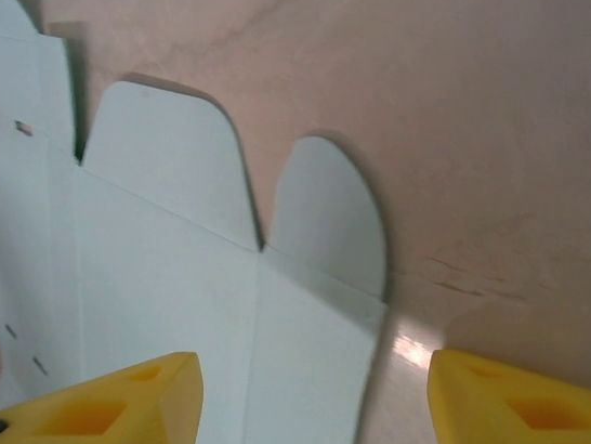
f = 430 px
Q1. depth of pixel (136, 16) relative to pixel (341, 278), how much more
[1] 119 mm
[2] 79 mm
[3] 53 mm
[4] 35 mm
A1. [4]

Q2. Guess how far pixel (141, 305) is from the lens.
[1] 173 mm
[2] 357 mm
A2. [1]

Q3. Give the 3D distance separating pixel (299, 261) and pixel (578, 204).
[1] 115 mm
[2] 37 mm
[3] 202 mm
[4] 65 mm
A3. [4]

